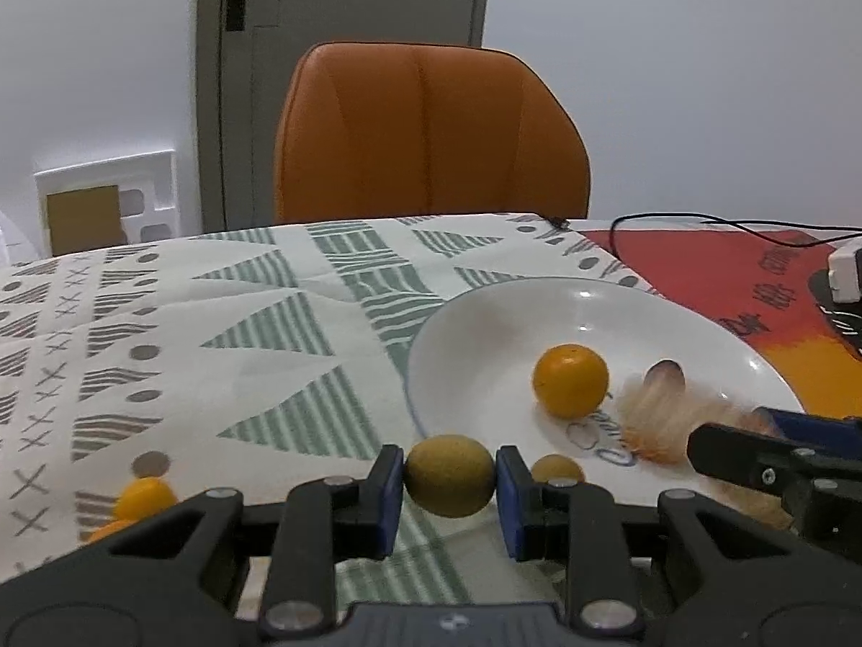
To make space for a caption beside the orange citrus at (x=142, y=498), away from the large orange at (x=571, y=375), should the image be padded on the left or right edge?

Left.

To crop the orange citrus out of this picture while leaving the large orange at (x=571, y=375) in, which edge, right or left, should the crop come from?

Left.

